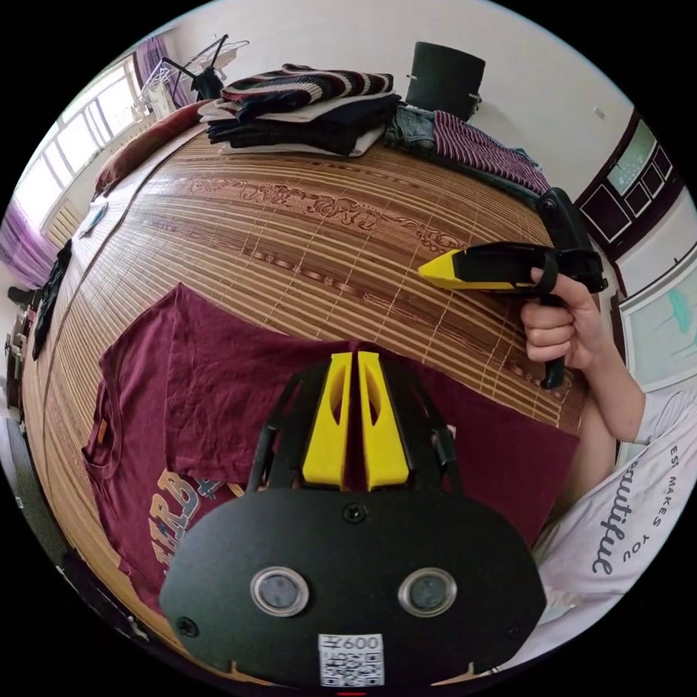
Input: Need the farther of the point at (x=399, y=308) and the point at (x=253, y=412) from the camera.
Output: The point at (x=399, y=308) lies farther out.
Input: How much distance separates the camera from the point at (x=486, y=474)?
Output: I'd estimate 7.7 inches.
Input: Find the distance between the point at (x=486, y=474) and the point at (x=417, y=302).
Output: That's roughly 9.3 inches.
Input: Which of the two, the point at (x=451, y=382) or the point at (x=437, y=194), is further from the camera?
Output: My answer is the point at (x=437, y=194).
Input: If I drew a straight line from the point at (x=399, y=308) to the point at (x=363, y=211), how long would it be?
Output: That's roughly 5.8 inches.
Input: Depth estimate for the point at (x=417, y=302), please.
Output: The point at (x=417, y=302) sits about 9.6 inches away.
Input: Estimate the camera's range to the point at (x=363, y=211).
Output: The depth is 10.1 inches.
